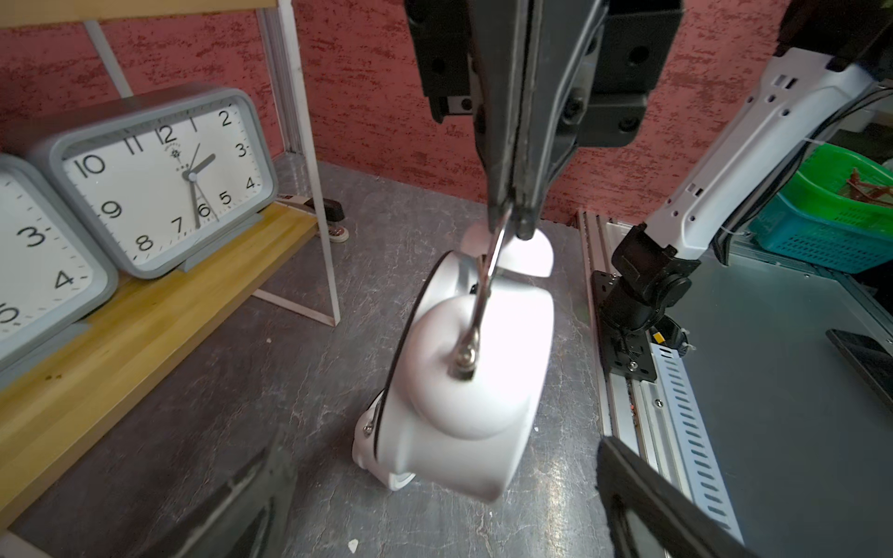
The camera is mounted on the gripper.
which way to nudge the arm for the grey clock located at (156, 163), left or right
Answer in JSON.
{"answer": "left"}
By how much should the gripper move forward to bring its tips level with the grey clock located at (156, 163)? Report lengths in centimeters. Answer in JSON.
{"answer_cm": 17.6}
